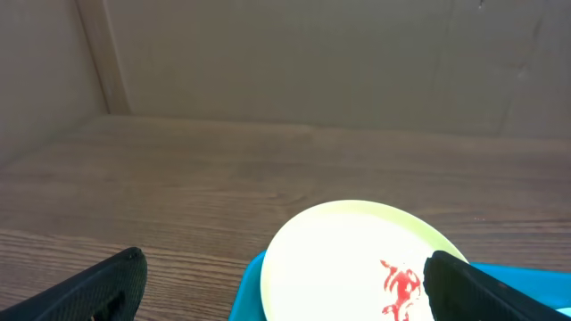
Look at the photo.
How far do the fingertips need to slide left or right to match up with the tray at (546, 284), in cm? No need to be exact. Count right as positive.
24

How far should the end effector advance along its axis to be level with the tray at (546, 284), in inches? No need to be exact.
5

